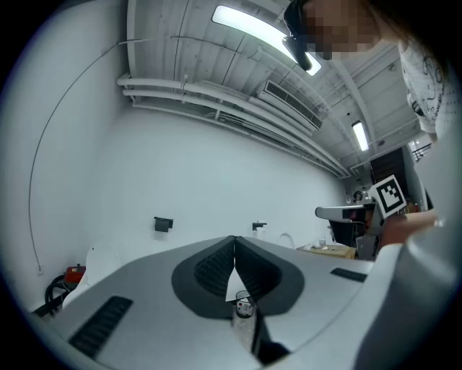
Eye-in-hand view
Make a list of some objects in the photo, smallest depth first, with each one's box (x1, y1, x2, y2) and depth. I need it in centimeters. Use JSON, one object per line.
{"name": "black wall-mounted device", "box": [154, 217, 173, 232], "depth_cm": 89.8}
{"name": "white air conditioner", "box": [258, 80, 322, 132], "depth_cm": 113.3}

